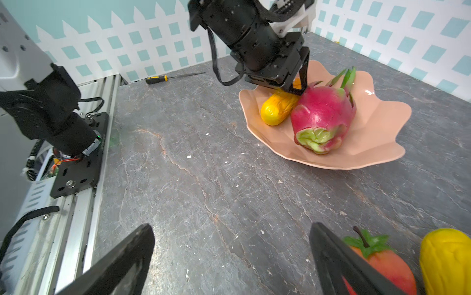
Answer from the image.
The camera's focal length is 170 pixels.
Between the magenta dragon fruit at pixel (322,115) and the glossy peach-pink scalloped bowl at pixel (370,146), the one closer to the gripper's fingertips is the magenta dragon fruit.
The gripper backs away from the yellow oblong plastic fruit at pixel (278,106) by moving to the left.
